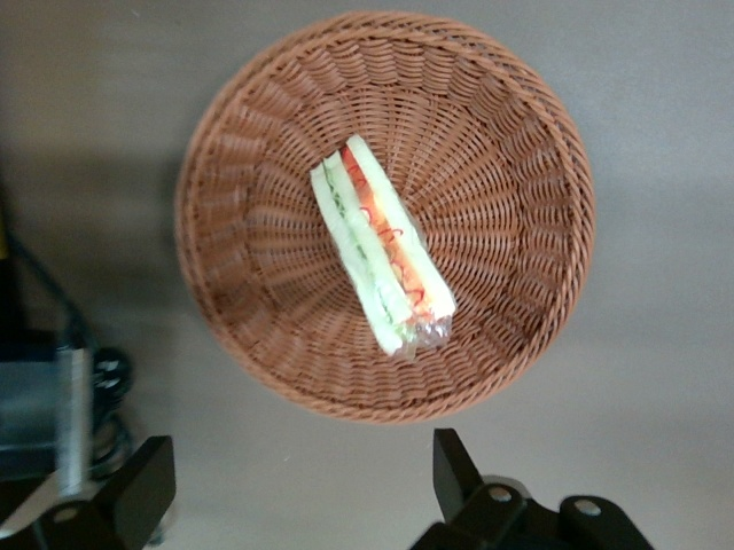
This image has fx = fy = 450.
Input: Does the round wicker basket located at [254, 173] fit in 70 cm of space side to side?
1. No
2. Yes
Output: 2
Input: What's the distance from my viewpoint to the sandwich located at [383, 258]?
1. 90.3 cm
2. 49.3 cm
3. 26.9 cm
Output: 3
